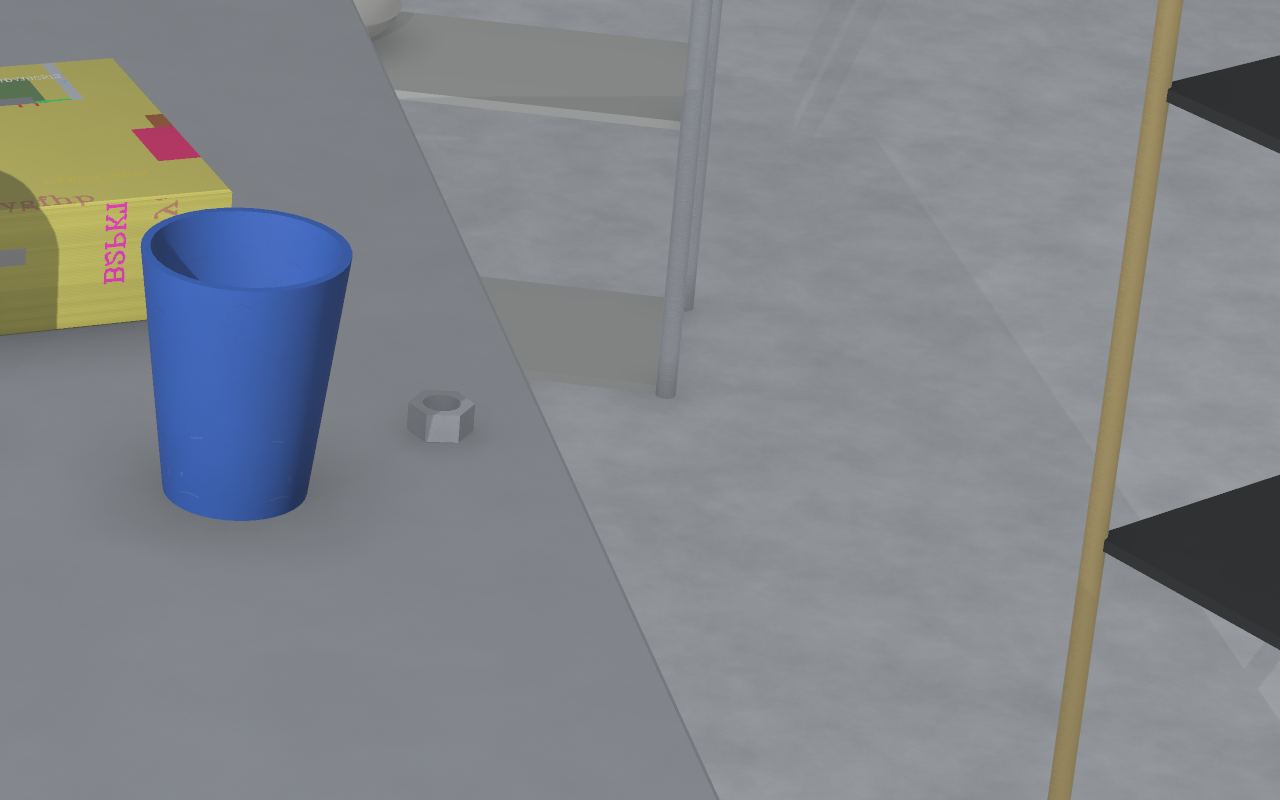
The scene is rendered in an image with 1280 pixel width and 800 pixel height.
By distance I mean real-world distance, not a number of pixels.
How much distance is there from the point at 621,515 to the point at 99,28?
1.388 metres

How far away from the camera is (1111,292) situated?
360.7 centimetres

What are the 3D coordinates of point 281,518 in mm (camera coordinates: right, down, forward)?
(-114, 38, 1440)

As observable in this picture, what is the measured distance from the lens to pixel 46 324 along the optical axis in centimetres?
154.8

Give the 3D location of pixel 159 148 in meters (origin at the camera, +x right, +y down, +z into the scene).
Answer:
(-0.168, -0.088, 1.584)

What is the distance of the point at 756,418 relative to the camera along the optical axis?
3.337 metres

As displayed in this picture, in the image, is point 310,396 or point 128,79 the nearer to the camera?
point 310,396

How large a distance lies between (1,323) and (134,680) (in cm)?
24.1

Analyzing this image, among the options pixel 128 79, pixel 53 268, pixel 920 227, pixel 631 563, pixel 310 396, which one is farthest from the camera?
pixel 920 227

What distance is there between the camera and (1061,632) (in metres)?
3.068

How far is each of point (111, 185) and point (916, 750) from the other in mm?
1430

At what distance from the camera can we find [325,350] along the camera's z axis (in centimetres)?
142.2

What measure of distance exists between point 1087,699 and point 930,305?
2.081 ft

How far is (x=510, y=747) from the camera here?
1318 mm

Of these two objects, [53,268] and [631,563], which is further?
[631,563]

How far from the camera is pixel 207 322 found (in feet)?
4.589

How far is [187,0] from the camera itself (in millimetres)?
1858
